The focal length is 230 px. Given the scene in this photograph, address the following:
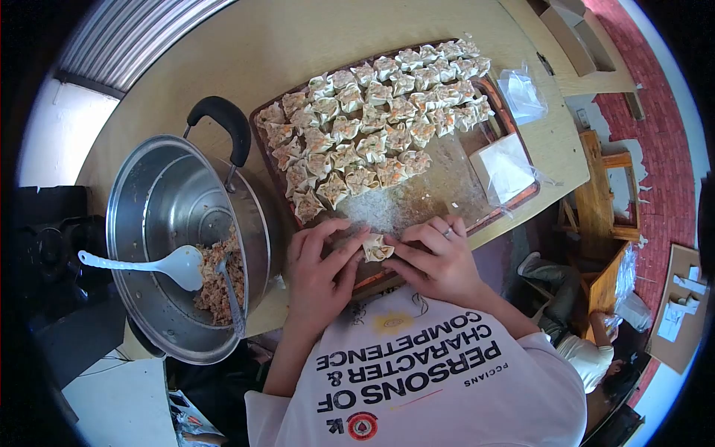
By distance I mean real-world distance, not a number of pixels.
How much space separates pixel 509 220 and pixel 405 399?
11.89 inches

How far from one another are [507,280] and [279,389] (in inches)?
66.56

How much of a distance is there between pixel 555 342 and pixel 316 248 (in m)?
1.316

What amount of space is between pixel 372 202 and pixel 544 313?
1341 mm

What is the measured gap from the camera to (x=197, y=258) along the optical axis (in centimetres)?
28.4

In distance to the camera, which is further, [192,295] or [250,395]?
[192,295]

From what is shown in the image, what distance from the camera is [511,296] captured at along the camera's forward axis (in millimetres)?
1478

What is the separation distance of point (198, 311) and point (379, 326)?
28.4 centimetres

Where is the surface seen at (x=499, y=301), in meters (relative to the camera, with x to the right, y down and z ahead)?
(0.195, 0.107, 0.285)

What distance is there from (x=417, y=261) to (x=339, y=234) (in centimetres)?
10.5

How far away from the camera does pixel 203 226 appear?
0.304 metres

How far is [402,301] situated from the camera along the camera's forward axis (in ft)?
0.946

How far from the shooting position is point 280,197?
29.4cm

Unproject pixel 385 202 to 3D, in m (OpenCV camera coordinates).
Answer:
(0.023, -0.034, 0.292)

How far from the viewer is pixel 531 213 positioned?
0.319m

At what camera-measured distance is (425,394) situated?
0.162m

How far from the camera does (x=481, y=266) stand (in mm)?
1411

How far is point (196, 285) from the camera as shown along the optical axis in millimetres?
277

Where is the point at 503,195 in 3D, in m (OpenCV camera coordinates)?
(0.185, -0.046, 0.268)
